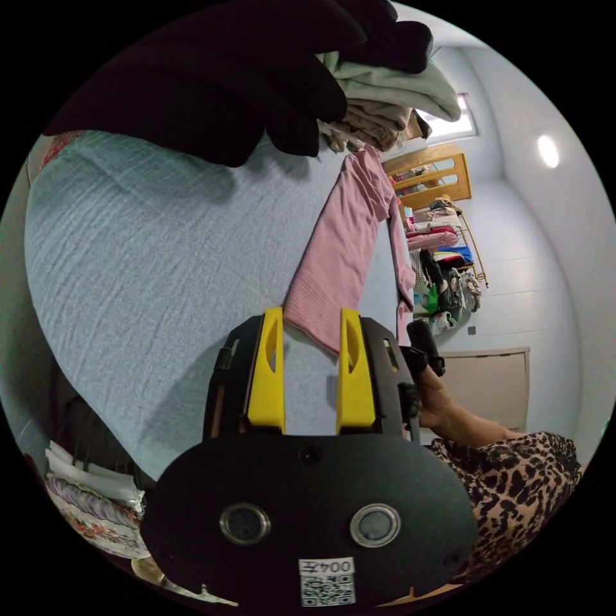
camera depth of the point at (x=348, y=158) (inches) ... 14
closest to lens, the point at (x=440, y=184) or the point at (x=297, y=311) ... point at (x=297, y=311)
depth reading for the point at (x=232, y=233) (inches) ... 5
